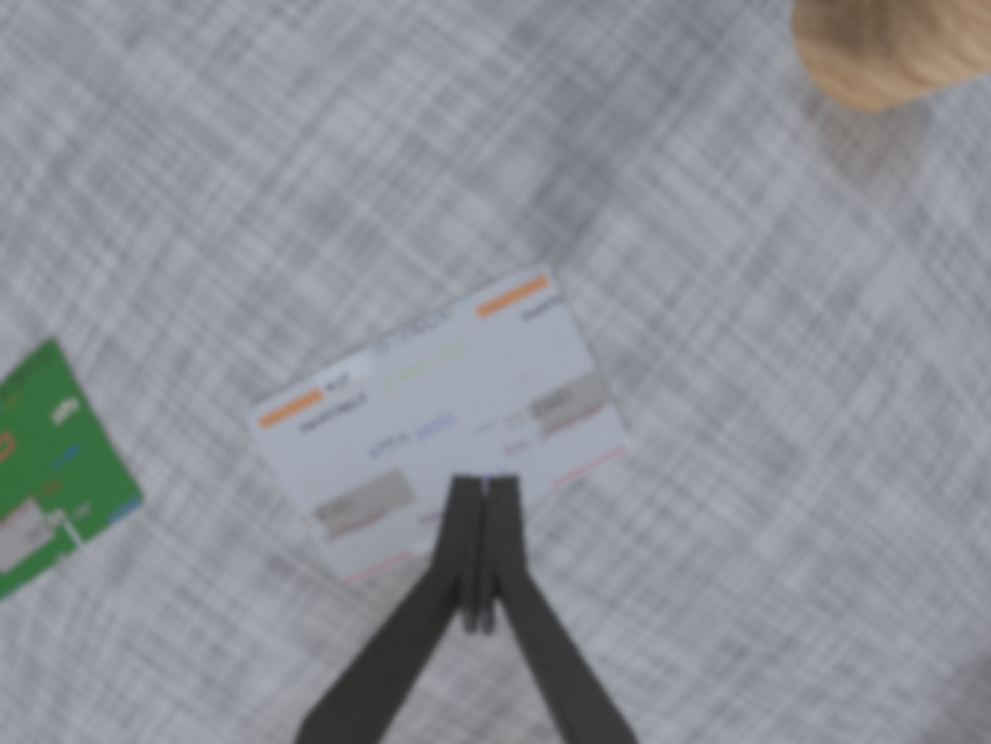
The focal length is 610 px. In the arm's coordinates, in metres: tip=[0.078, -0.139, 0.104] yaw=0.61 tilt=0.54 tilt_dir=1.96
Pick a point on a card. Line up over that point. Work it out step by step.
Card: pixel (437, 417)
Where the gripper would land: (480, 450)
Gap right in the picture ≈ -0.011 m
Gap up in the picture ≈ 0.009 m
Picture right, in the arm's axes = (cos(yaw), sin(yaw)) = (cos(0.61), sin(0.61)) = (0.820, 0.573)
Picture up, in the arm's axes = (-sin(yaw), cos(yaw)) = (-0.573, 0.820)
Move = gap right * picture right + gap up * picture up = -0.011 * (0.820, 0.573) + 0.009 * (-0.573, 0.820) = (-0.014, 0.001) m
Target = tip + move = (0.078, -0.139) + (-0.014, 0.001) = (0.064, -0.138) m
Length of the move = sqrt((-0.014)^2 + 0.001^2) = 0.014 m
Lined up before the move (within 0.02 m)? 0.014 < 0.02, so yes
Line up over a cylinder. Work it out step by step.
Cylinder: pixel (924, 4)
Where the gripper would land: (480, 450)
Gap right in the picture ≈ 0.092 m
Gap up in the picture ≈ 0.105 m
Picture right, in the arm's axes = (cos(yaw), sin(yaw)) = (cos(0.61), sin(0.61)) = (0.820, 0.573)
Picture up, in the arm's axes = (-sin(yaw), cos(yaw)) = (-0.573, 0.820)
Move = gap right * picture right + gap up * picture up = 0.092 * (0.820, 0.573) + 0.105 * (-0.573, 0.820) = (0.015, 0.139) m
Target = tip + move = (0.078, -0.139) + (0.015, 0.139) = (0.093, 0.000) m
Length of the move = sqrt(0.015^2 + 0.139^2) = 0.140 m
Lined up before the move (within 0.02 m)? 0.140 >= 0.02, so no
